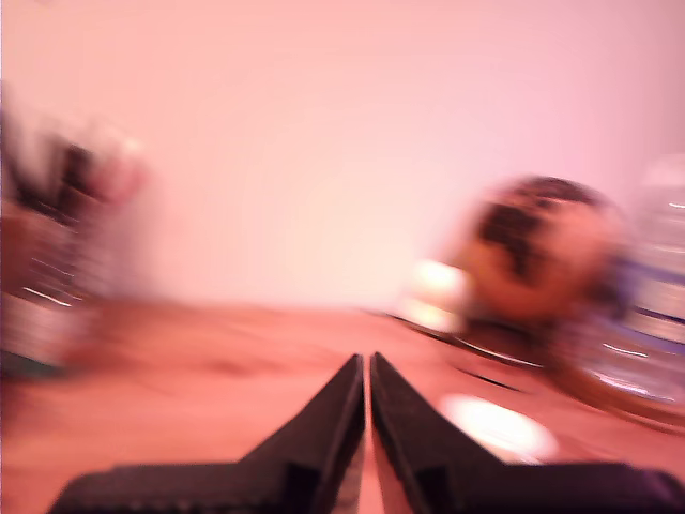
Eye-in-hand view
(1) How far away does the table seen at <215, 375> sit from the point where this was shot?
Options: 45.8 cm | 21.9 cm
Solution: 45.8 cm
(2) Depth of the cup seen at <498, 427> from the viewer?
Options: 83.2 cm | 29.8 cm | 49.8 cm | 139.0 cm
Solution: 49.8 cm
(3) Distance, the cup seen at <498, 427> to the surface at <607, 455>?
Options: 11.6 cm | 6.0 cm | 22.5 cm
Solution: 11.6 cm
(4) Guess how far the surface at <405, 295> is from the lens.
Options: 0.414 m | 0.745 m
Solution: 0.745 m
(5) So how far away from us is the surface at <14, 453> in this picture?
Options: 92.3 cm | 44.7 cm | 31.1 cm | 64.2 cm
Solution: 31.1 cm
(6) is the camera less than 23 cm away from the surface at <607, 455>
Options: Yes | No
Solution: No
